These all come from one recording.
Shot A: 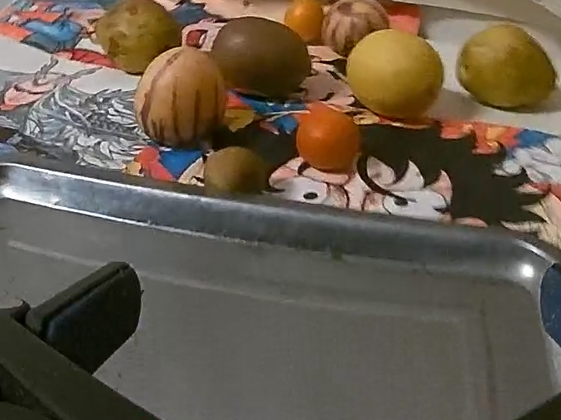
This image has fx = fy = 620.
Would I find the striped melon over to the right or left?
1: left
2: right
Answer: 1
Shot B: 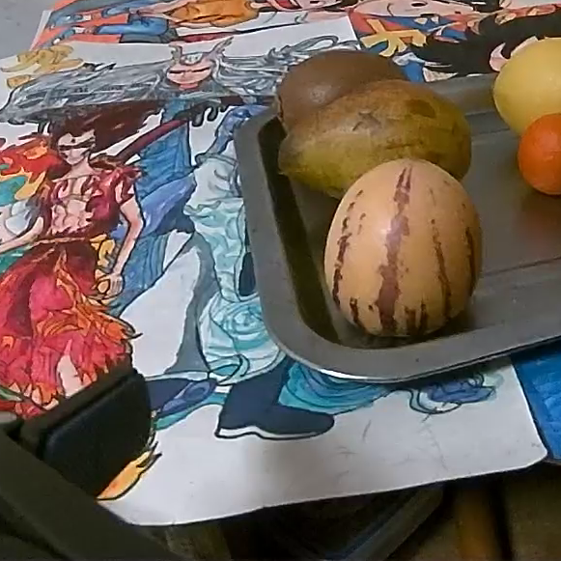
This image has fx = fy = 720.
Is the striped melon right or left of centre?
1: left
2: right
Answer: 2
